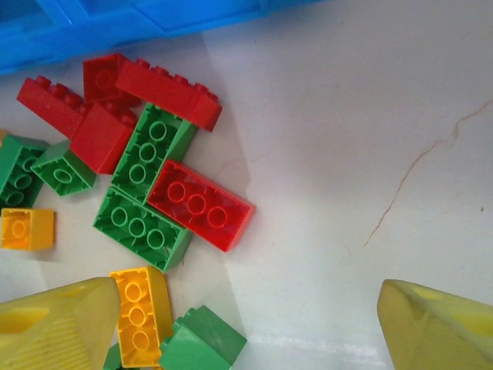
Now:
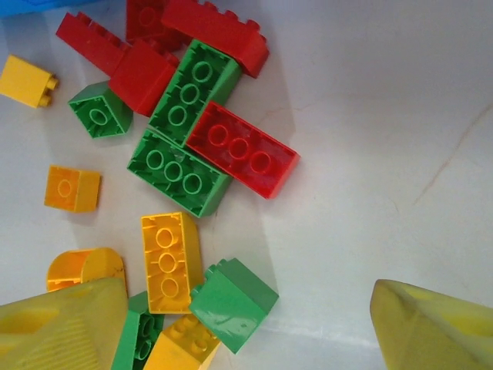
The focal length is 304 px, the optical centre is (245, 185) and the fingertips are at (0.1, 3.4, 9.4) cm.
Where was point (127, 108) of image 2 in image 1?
[89, 168]
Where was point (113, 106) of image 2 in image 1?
[75, 166]
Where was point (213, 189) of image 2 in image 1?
[175, 243]
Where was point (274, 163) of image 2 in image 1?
[230, 217]
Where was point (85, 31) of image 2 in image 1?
[44, 95]
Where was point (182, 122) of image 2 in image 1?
[143, 180]
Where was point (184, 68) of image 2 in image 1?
[141, 127]
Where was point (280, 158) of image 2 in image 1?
[236, 211]
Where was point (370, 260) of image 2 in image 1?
[328, 301]
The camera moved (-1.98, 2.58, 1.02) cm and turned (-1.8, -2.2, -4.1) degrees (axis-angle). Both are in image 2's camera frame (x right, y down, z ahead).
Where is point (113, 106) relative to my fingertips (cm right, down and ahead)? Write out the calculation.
Match in image 1: (75, 166)
Lens distortion: small
Without the rotation = (75, 166) rotated by (1.8, 2.2, 4.1) degrees = (92, 145)
Disparity in y = 145 − 106 = 39 px
Pixels from centre = 145 − 185 = -40 px
Depth = (focal length × move down − pixels from centre × move ahead) ÷ disparity = (304 × 2.58 − (-40) × 1.02) ÷ 39 = (784.32 − (-40.8)) ÷ 39 = 825.12 ÷ 39 = 21.2 cm
Right of the camera = (x − centre x) × depth ÷ focal length = (113 − 245) × 21.2 ÷ 304 = -9.2 cm
Down from the camera = (y − centre y) × depth ÷ focal length = (106 − 185) × 21.2 ÷ 304 = -5.5 cm
From the fingertips = (right, down, depth) − fingertips = (-9.2, -5.5, 21.2) − (0.1, 3.4, 9.4) = (-9.3, -8.9, 11.8) cm
Between the fingers? no
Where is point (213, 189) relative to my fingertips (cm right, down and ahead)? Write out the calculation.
Match in image 1: (175, 243)
Lens distortion: small
Without the rotation = (175, 243) rotated by (1.8, 2.2, 4.1) degrees = (184, 228)
Disparity in y = 228 − 189 = 39 px
Pixels from centre = 228 − 185 = 43 px
Depth = (focal length × move down − pixels from centre × move ahead) ÷ disparity = (304 × 2.58 − 43 × 1.02) ÷ 39 = (784.32 − 43.86) ÷ 39 = 740.46 ÷ 39 = 19.0 cm
Right of the camera = (x − centre x) × depth ÷ focal length = (213 − 245) × 19.0 ÷ 304 = -2.0 cm
Down from the camera = (y − centre y) × depth ÷ focal length = (189 − 185) × 19.0 ÷ 304 = 0.2 cm
From the fingertips = (right, down, depth) − fingertips = (-2.0, 0.2, 19.0) − (0.1, 3.4, 9.4) = (-2.1, -3.2, 9.6) cm
Between the fingers? no
